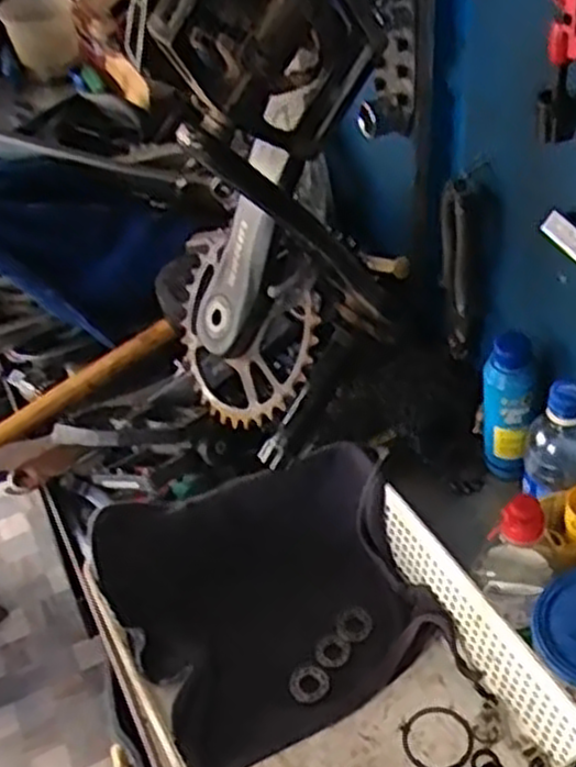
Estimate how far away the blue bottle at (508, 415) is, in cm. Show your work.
Opposite edges: (510, 331), (506, 480)
Physical size ≈ 13.4 cm
Size in the image = √((510 - 506)² + (480 - 331)²) = 149 px
Focal length ≈ 840 px
Depth = focal length × physical size / size in the image = 840 × 13.4 / 149 = 75.5 cm
